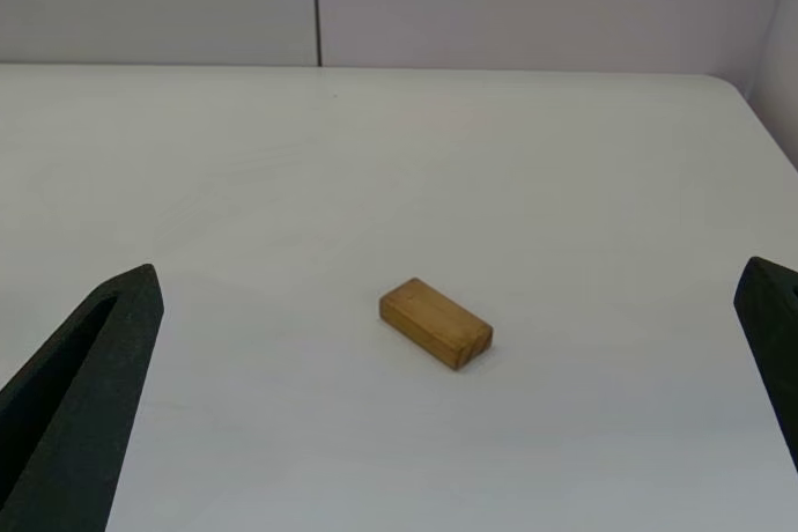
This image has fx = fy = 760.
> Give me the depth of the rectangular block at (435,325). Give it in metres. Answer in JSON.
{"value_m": 0.396}
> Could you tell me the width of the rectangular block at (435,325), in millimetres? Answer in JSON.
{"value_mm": 31}
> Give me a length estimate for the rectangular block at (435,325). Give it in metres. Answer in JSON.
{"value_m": 0.060}
